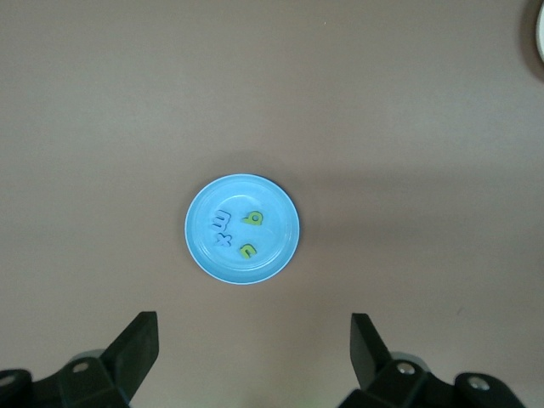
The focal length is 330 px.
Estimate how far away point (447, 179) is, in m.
0.606
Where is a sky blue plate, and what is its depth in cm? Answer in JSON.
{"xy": [242, 229], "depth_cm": 59.7}
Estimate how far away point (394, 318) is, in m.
0.652
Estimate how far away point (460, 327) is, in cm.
66.3
